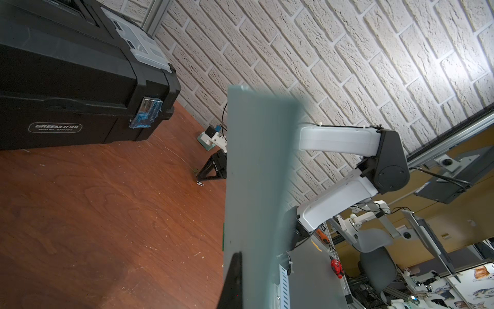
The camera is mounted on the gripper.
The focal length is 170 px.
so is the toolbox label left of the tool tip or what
Yep
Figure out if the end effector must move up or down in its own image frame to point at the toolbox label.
Nudge it up.
